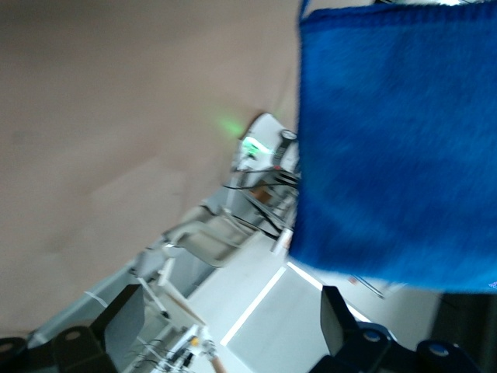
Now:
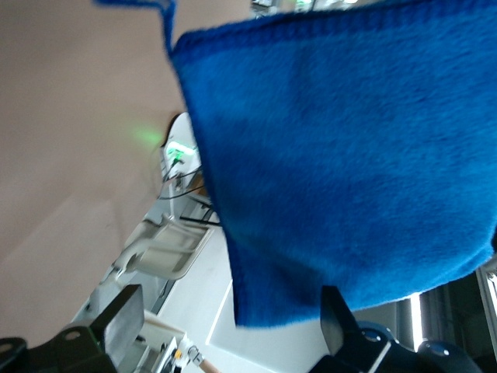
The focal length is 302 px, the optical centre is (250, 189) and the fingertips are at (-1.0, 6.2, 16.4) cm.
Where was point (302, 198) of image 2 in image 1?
[372, 164]
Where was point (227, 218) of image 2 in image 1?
[305, 165]
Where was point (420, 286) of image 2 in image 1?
[466, 276]
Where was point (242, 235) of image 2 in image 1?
[314, 182]
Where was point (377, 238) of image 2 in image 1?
[431, 216]
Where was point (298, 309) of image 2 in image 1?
[344, 260]
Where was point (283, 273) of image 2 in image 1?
[338, 226]
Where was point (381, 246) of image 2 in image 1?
[434, 224]
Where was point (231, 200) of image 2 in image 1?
[313, 150]
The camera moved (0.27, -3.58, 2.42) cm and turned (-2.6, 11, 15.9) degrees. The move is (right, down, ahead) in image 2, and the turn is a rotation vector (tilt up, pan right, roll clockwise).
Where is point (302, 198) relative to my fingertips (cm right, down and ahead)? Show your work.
In image 1: (372, 164)
Lens distortion: small
Corrected for the turn = (372, 164) rotated by (2.6, -11, -15.9) degrees = (297, 129)
Shift in y = 129 - 198 = -69 px
Pixels from centre = 129 - 189 = -60 px
Depth = (focal length × move down - pixels from centre × move ahead) / shift = (302 × (-3.58) - (-60) × 2.42) / (-69) = (-1081.16 - (-145.2)) / (-69) = -935.96 / (-69) = 13.6 cm
Right of the camera = (x - centre x) × depth / focal length = (302 - 250) × 13.6 / 302 = 2.3 cm
Down from the camera = (y - centre y) × depth / focal length = (198 - 189) × 13.6 / 302 = 0.4 cm
From the fingertips = (right, down, depth) - fingertips = (2.3, 0.4, 13.6) - (-1.0, 6.2, 16.4) = (3.3, -5.8, -2.8) cm
Between the fingers? no
